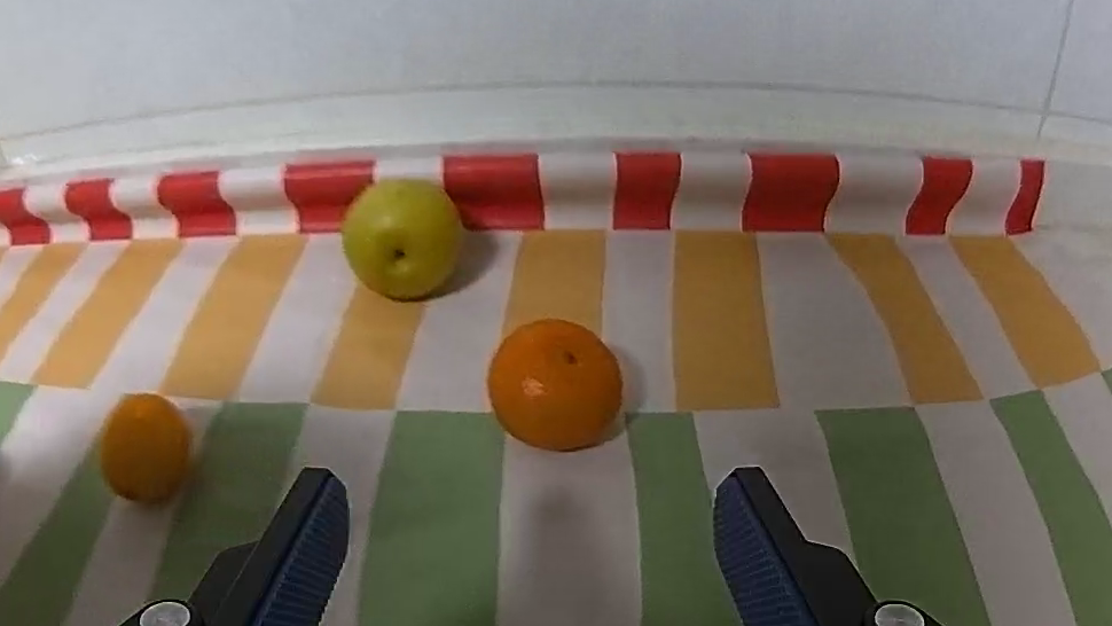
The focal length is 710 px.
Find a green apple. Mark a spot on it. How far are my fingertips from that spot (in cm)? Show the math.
Where the fingertips would meet: at (535, 484), depth ≈ 12.9 cm
Green apple: at (404, 240), depth ≈ 26.6 cm
Forward = object depth − fingertip depth = 26.6 − 12.9 = 13.7 cm
Right of the fingertips ≈ -4.9 cm
Down from the fingertips ≈ -5.5 cm
Straight-line distance = √(forward² + right² + down²) = √(13.7² + (-4.9)² + (-5.5)²) = 15.6 cm
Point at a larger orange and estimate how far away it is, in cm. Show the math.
Position in the image: (556, 385)
Edges: (486, 385), (624, 385)
Span in pixels = 624 − 486 = 138 px
Physical span ≈ 4.3 cm
Depth = focal length × physical span ÷ span in pixels = 710 × 4.3 ÷ 138 = 22.1 cm
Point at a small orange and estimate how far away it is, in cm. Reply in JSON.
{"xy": [146, 448], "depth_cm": 19.9}
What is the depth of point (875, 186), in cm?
29.8
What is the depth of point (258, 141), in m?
0.32
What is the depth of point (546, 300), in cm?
28.6
